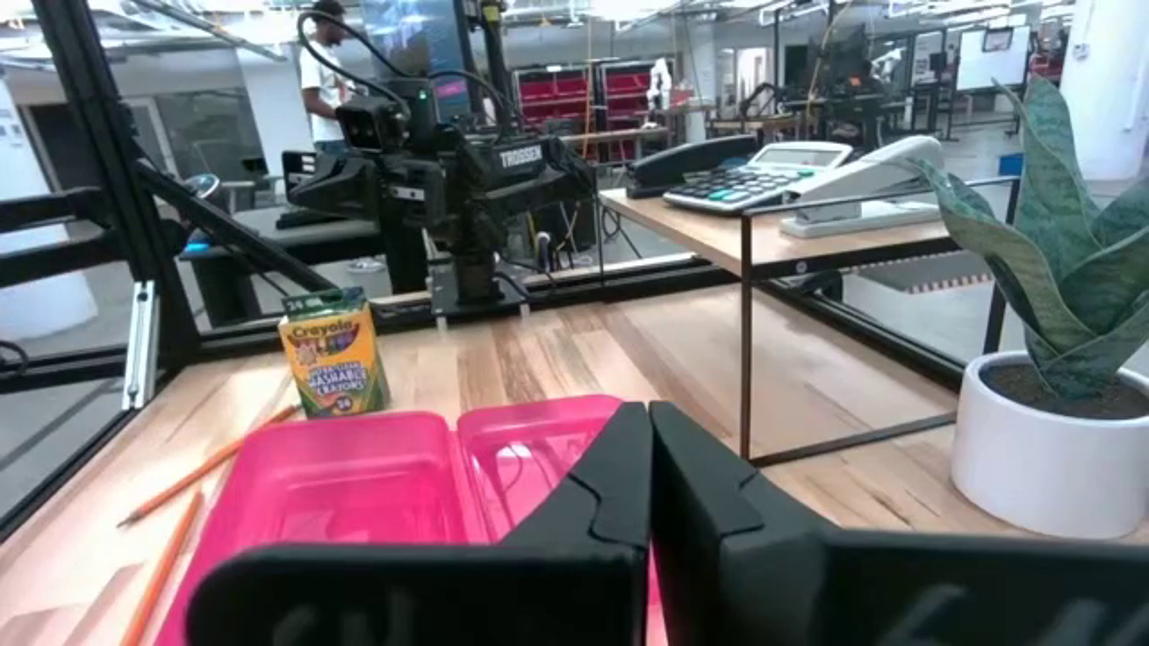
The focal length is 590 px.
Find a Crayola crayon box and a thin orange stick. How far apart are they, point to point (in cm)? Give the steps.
Crayola crayon box: at (325, 325), depth ≈ 51.3 cm
Thin orange stick: at (146, 609), depth ≈ 33.3 cm
Difference in the image plane ≈ 16.6 cm
Depth difference = 51.3 − 33.3 = 18.0 cm
Distance = √(difference in the image plane² + depth difference²) = √(16.6² + 18.0²) = 24.5 cm
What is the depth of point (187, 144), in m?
3.634
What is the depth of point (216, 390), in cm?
64.0
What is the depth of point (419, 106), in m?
0.604
